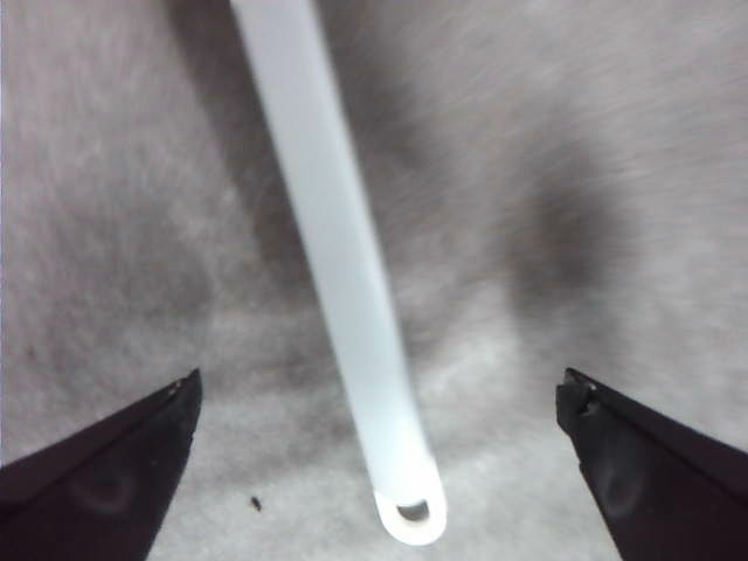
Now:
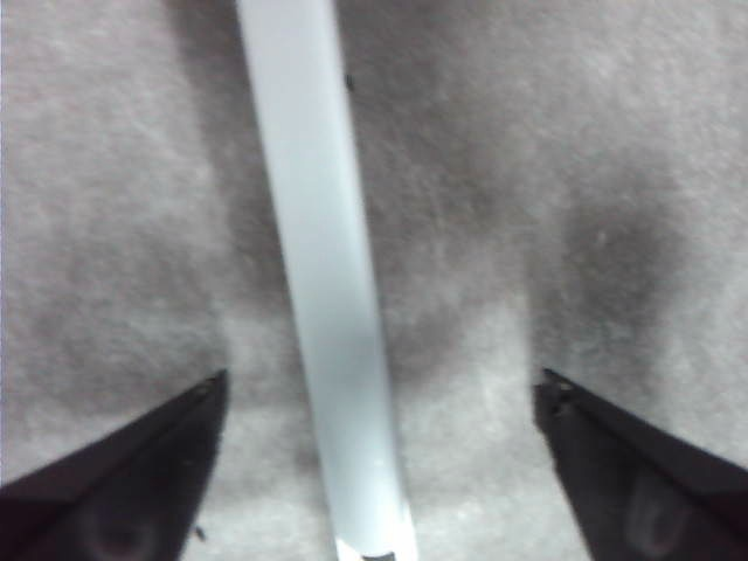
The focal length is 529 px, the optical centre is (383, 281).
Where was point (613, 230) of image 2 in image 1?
[578, 210]
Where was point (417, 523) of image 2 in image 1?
[443, 476]
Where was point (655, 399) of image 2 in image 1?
[632, 348]
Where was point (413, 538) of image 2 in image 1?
[441, 489]
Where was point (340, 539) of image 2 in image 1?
[379, 493]
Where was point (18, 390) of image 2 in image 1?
[92, 396]
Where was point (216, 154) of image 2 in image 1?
[243, 182]
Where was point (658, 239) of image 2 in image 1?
[617, 213]
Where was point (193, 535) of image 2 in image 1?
[251, 506]
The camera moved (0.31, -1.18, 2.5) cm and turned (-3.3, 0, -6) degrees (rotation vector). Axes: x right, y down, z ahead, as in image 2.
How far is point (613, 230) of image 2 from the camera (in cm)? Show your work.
Same point in image 1: (578, 210)
Lens distortion: small
Without the rotation = (578, 210) rotated by (3.3, 0, 6) degrees = (588, 200)
Shift in y = 200 - 230 = -30 px
Pixels from centre = 200 - 281 = -81 px
Depth = (focal length * move down - pixels from centre * move ahead) / shift = (529 * (-1.18) - (-81) * 2.5) / (-30) = (-624.22 - (-202.5)) / (-30) = -421.72 / (-30) = 14.1 cm
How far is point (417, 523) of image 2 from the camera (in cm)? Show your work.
Same point in image 1: (443, 476)
Lens distortion: small
Without the rotation = (443, 476) rotated by (3.3, 0, 6) degrees = (423, 447)
Shift in y = 447 - 523 = -76 px
Pixels from centre = 447 - 281 = 166 px
Depth = (focal length * move down - pixels from centre * move ahead) / shift = (529 * (-1.18) - 166 * 2.5) / (-76) = (-624.22 - 415) / (-76) = -1039.22 / (-76) = 13.7 cm
